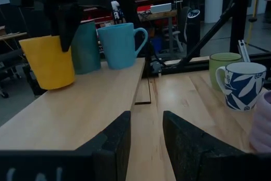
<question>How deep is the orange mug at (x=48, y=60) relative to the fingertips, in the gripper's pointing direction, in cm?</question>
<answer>20.5 centimetres</answer>
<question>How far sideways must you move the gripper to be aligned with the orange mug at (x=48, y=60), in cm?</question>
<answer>left: 16.7 centimetres</answer>
